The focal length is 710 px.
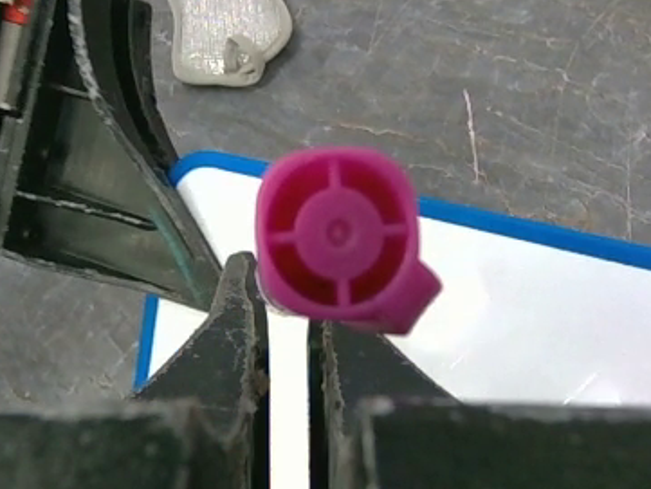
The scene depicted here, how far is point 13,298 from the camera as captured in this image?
0.433 meters

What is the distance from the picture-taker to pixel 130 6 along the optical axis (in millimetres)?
256

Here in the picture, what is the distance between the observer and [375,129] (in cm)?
42.7

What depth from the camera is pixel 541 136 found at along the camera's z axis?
39.4 centimetres

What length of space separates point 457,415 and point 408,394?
44 mm

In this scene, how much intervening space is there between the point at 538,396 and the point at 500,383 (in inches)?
0.42

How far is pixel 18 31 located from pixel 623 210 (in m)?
0.291

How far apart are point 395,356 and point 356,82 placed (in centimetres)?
37.5

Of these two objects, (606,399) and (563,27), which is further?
(563,27)

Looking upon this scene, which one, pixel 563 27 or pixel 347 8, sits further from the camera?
pixel 347 8

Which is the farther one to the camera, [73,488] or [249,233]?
[249,233]

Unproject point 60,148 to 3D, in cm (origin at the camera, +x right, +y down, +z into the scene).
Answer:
(-9.1, -3.3, 23.7)

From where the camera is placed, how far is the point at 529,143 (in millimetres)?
394

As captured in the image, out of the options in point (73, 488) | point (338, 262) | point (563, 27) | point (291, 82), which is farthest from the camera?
point (291, 82)

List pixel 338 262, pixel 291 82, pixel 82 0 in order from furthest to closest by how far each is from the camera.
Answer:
pixel 291 82, pixel 82 0, pixel 338 262

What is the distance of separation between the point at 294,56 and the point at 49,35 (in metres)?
0.273

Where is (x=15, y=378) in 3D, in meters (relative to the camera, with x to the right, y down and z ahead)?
(-0.178, 0.076, 0.403)

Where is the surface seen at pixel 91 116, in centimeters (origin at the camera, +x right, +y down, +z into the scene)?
(-8.0, -4.4, 23.4)

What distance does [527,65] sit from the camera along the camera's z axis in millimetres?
422

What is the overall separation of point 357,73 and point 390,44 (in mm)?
31

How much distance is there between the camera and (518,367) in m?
0.204

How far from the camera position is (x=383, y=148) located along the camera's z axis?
16.45 inches

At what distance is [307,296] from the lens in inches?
3.58
